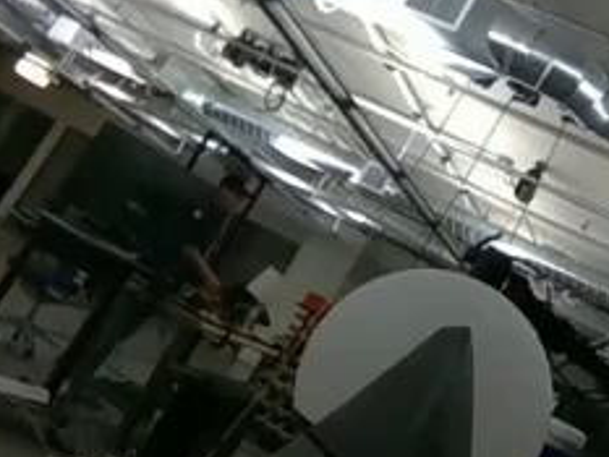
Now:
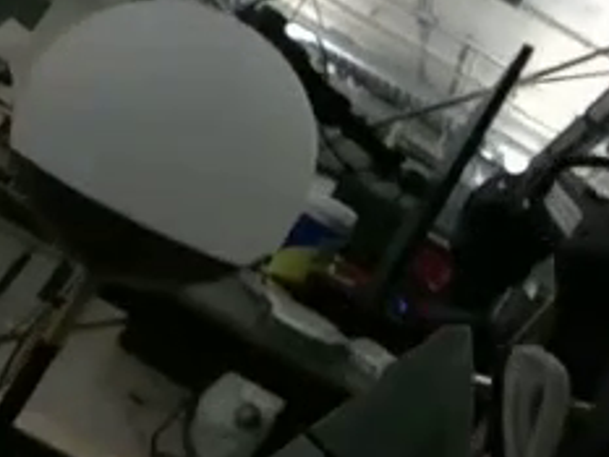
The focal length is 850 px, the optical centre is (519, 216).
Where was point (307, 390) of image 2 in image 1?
out of view
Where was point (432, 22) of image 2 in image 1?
out of view
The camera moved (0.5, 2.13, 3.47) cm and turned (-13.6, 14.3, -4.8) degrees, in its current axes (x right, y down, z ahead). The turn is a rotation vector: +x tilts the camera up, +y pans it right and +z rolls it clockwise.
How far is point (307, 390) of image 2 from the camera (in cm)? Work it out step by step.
In image 1: out of view, so can't triangulate
Depth ≈ 109.9 cm
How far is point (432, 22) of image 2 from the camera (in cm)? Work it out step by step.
In image 1: out of view, so can't triangulate
Depth ≈ 469.4 cm
